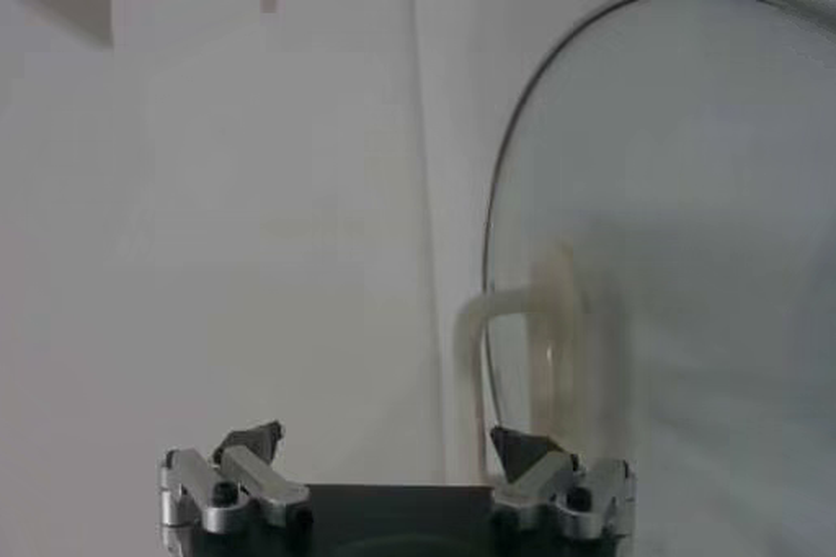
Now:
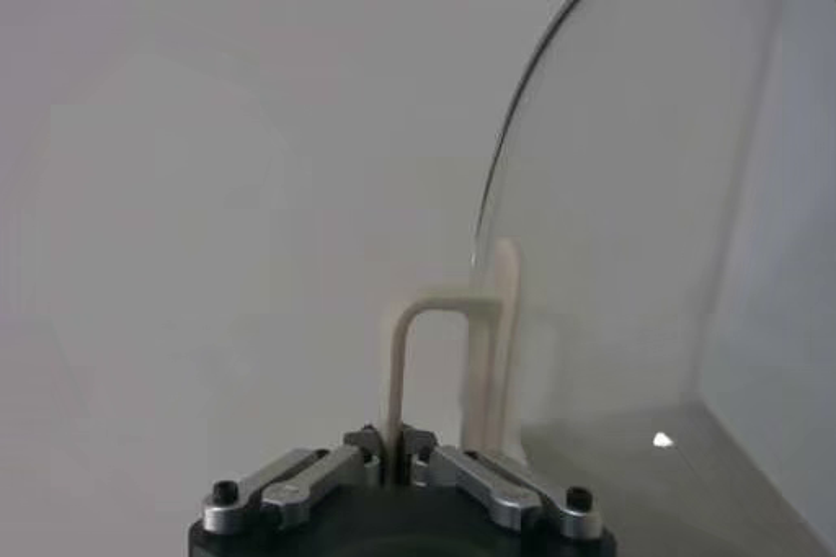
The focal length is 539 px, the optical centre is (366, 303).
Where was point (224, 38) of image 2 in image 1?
out of view
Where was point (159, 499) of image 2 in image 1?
out of view
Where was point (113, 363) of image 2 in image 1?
out of view
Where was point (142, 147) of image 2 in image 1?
out of view
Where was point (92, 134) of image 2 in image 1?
out of view
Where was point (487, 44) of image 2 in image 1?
[125, 140]
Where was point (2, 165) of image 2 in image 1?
out of view
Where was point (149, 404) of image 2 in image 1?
out of view
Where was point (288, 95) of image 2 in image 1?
out of view
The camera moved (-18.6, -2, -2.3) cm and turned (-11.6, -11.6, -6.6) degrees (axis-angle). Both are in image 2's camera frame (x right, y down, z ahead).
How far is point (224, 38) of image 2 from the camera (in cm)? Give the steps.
Match in image 1: out of view, so can't triangulate
Depth ≈ 46.1 cm
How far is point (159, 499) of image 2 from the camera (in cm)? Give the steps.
Match in image 1: out of view, so can't triangulate
Depth ≈ 60.1 cm
